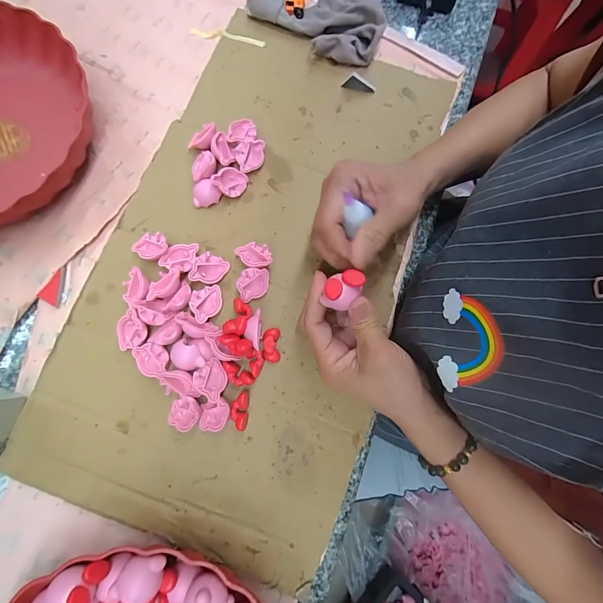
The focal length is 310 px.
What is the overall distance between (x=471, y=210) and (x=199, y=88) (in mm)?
320

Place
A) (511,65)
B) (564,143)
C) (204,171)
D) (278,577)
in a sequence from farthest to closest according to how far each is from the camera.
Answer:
(511,65) > (204,171) > (278,577) > (564,143)

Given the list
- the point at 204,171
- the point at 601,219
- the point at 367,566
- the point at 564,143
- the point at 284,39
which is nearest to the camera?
the point at 601,219

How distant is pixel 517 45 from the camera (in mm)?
1055

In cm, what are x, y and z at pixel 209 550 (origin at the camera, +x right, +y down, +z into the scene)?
(-7.6, 20.6, 26.0)

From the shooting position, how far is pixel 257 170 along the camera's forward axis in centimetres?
33.4

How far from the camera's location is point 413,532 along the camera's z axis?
84.2 cm

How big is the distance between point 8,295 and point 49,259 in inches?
1.97

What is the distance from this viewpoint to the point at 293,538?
0.266m

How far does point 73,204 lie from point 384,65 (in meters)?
0.383

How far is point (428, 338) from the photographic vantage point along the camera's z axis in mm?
225

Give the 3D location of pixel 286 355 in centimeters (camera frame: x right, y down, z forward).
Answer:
(-1.4, 5.1, 29.7)

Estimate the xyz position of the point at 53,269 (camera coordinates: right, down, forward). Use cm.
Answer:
(-24.5, -3.2, 31.0)

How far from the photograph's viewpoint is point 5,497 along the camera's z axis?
271 millimetres

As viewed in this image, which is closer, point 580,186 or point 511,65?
point 580,186

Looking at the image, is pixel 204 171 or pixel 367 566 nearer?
pixel 204 171

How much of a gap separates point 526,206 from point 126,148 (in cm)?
37.7

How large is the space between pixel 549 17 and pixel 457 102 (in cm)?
112.1

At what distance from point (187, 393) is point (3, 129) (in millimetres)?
357

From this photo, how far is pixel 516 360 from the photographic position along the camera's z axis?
0.591 feet

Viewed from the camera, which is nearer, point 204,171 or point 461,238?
point 461,238

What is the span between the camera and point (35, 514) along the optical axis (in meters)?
0.266

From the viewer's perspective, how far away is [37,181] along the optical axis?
339 millimetres
